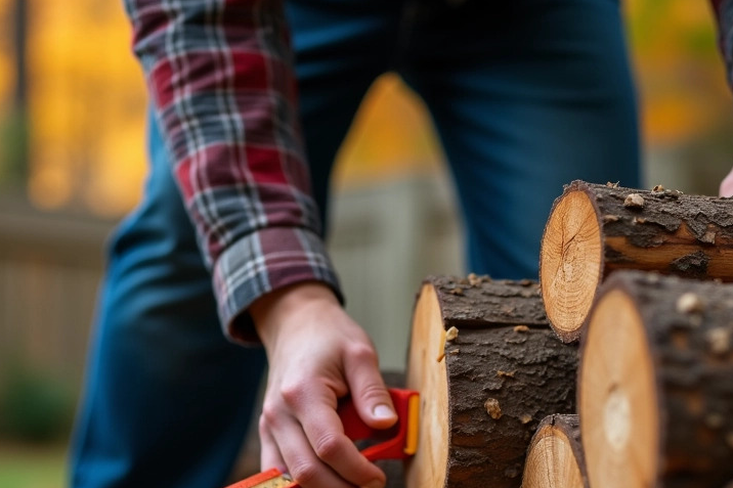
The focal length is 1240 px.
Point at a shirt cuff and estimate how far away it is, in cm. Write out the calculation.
Pixel: (266, 273)
Endpoints: (219, 304), (320, 237)
Span in pixels = √((320 - 219)² + (304 - 237)²) = 121 px
Physical span ≈ 10.2 cm
Distance = focal length · physical span / span in pixels = 1240 · 10.2 / 121 = 104.5 cm
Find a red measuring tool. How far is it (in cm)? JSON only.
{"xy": [265, 487], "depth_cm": 97.6}
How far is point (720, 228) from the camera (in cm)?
89.5
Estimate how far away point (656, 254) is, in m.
0.867
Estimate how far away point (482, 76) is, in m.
1.356
